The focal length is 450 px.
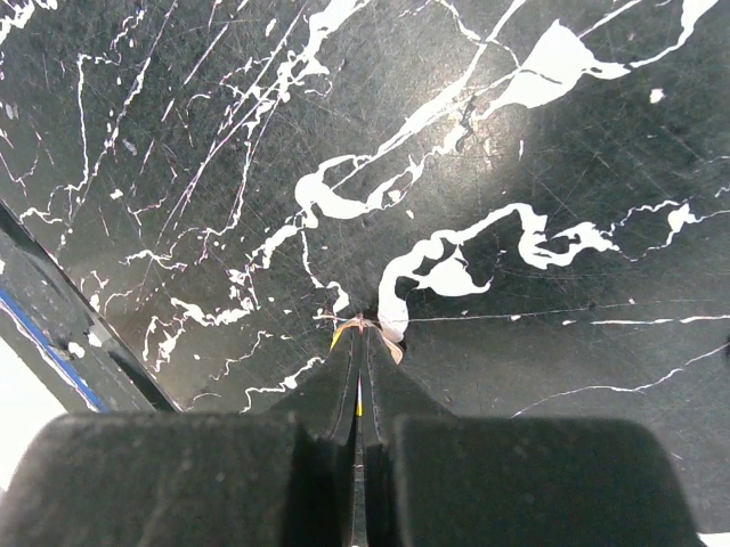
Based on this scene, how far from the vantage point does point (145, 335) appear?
0.243 m

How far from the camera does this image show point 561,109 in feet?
0.339

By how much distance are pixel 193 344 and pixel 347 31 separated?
16.6 centimetres

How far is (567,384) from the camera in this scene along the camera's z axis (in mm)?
136

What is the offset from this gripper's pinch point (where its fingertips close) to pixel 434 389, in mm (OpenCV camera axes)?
(26, 20, 13)

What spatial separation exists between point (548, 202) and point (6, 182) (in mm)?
273

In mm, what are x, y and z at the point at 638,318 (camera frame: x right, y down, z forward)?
(72, 11, 117)

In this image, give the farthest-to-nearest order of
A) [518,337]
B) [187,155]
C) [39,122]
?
[39,122], [187,155], [518,337]

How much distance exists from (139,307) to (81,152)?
3.16 inches

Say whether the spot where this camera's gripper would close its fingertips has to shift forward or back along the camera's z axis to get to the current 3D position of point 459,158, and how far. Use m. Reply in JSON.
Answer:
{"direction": "back", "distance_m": 0.029}

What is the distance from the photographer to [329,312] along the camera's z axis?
0.169 m

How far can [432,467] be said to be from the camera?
0.031 metres

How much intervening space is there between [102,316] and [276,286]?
0.145 meters

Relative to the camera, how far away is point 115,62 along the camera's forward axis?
16.2cm

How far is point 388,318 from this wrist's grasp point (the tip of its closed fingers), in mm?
13

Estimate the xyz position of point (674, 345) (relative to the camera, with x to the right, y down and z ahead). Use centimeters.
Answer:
(8.1, 1.8, 11.5)

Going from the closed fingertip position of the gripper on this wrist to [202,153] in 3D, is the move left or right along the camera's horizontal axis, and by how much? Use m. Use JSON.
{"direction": "left", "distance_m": 0.058}

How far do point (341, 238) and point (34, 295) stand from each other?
0.859ft

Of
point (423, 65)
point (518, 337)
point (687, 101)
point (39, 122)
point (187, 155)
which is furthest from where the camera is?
point (39, 122)

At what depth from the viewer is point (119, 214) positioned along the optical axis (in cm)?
20.4

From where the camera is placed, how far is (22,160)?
0.221m

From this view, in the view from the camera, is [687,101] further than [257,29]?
No

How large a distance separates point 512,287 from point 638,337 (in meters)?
0.035

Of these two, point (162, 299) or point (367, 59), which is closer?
point (367, 59)

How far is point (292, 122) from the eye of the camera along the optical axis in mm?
139

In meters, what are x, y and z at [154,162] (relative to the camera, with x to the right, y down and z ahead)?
(-0.084, -0.046, 0.176)

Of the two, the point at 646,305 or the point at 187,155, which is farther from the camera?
the point at 187,155
